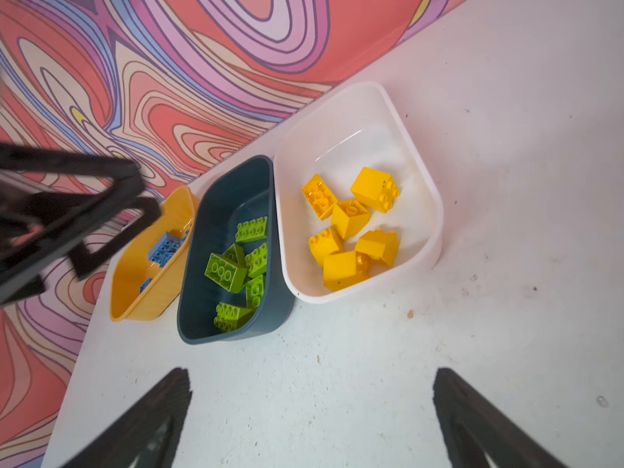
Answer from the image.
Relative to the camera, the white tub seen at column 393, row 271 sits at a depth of 8.4 inches.
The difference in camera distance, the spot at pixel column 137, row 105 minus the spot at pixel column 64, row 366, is -4.9 inches.
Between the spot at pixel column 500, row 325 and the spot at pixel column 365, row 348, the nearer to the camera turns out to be the spot at pixel column 500, row 325.
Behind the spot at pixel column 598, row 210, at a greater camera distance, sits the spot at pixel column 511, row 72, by 3.3 inches.
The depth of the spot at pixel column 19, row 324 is 23.8 inches.
